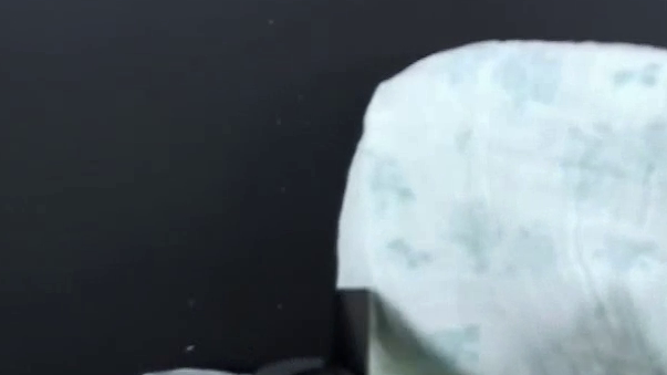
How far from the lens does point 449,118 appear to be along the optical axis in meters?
0.169

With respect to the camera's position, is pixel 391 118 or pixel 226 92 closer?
pixel 391 118

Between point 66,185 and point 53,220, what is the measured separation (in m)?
0.011

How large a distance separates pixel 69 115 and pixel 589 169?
0.134 metres

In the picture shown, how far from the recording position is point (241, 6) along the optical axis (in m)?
0.209

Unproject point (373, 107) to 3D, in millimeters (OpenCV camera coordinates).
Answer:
(9, -17, 175)

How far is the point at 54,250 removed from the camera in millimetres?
227

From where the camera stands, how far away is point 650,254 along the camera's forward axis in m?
0.168

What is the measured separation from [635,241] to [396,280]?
5.3cm

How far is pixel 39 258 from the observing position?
0.228 m

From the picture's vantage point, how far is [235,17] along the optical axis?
209 millimetres

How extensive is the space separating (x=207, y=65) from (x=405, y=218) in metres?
0.077

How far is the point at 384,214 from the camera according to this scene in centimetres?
16.4

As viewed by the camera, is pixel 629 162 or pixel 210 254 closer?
pixel 629 162

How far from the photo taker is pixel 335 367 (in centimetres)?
12.5

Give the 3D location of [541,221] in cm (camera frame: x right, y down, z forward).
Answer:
(4.4, 0.7, 16.9)

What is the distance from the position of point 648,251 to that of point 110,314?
5.67 inches

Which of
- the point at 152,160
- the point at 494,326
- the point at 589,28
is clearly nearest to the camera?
the point at 494,326

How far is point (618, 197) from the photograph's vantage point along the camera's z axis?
0.554 feet

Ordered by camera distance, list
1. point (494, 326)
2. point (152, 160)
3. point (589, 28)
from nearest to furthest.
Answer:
point (494, 326) → point (589, 28) → point (152, 160)

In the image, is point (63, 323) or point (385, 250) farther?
point (63, 323)

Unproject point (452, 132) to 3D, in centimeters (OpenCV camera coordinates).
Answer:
(2.5, -1.1, 16.9)
